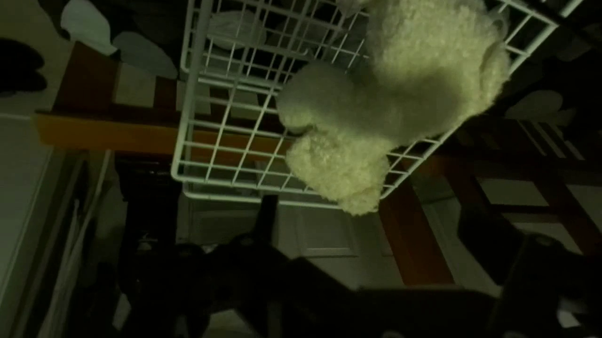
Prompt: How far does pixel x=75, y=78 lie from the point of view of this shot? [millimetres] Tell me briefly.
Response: Pixel x=75, y=78 sits 591 millimetres from the camera.

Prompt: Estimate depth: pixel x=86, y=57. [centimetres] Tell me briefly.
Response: Pixel x=86, y=57 sits 63.4 centimetres from the camera.

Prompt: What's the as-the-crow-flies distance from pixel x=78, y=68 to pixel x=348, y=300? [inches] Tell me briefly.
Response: Pixel x=348, y=300 lies at a distance from pixel x=78, y=68 of about 27.5 inches.

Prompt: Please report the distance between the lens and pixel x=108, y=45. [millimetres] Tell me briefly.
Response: The camera sees pixel x=108, y=45 at a depth of 605 millimetres.

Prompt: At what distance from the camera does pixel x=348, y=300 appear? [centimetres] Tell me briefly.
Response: Pixel x=348, y=300 has a depth from the camera of 8.1 centimetres.

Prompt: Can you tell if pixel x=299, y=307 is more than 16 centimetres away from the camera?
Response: No

